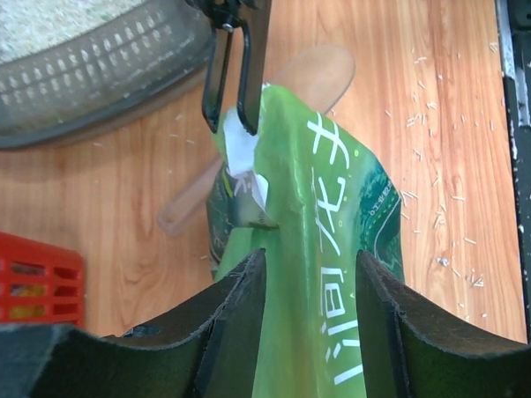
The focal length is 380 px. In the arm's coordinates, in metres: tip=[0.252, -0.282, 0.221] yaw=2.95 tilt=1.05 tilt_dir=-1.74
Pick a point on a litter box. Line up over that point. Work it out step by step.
Litter box: pixel (46, 81)
Where the gripper would land: (311, 261)
Offset right in the picture ≈ -0.218 m
Offset up in the picture ≈ 0.144 m
Picture right, in the arm's axes = (cos(yaw), sin(yaw)) = (cos(2.95), sin(2.95)) = (-0.982, 0.190)
Picture up, in the arm's axes = (-sin(yaw), cos(yaw)) = (-0.190, -0.982)
Move = offset right × picture right + offset up × picture up = -0.218 × (-0.982, 0.190) + 0.144 × (-0.190, -0.982) = (0.187, -0.183) m
Goal = tip + move = (0.252, -0.282) + (0.187, -0.183) = (0.439, -0.465) m
Length of the move = √(0.187² + (-0.183)²) = 0.262 m
Lined up before moving (within 0.02 m)? 0.262 ≥ 0.02, so no
